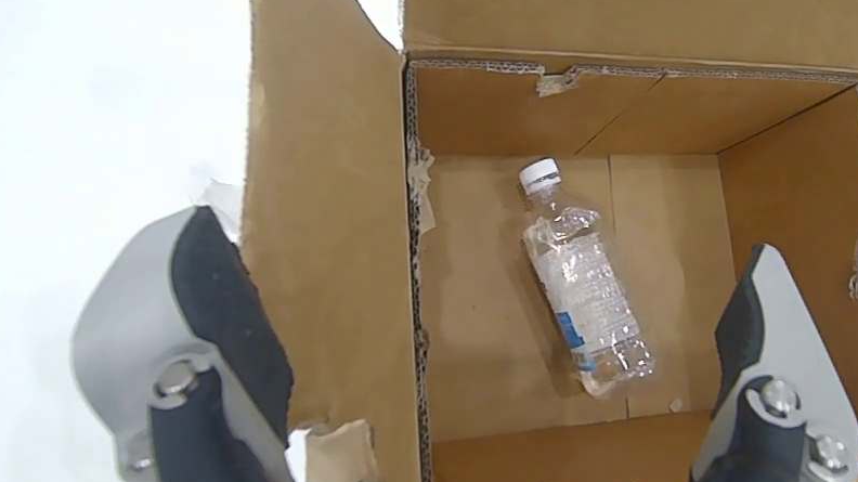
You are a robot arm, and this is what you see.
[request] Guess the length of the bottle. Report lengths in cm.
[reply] 18.0
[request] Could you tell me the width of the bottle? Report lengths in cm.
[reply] 5.8
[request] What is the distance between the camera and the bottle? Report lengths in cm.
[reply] 38.2
